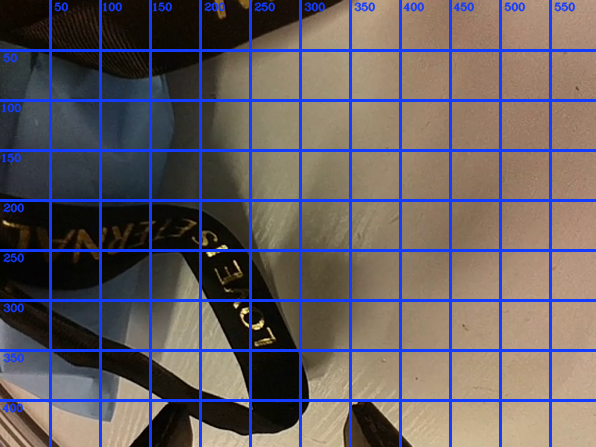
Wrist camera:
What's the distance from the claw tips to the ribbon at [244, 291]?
0.044 metres
